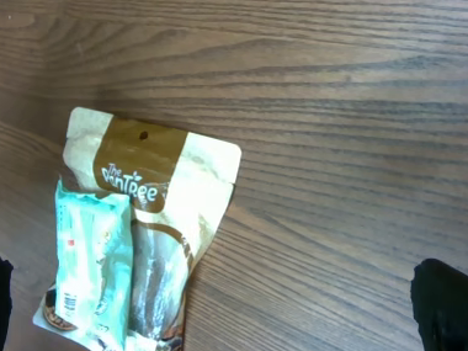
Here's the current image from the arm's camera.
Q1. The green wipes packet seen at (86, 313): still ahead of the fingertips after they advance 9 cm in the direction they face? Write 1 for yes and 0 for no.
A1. 1

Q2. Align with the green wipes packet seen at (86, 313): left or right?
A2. Left, as far as I can tell.

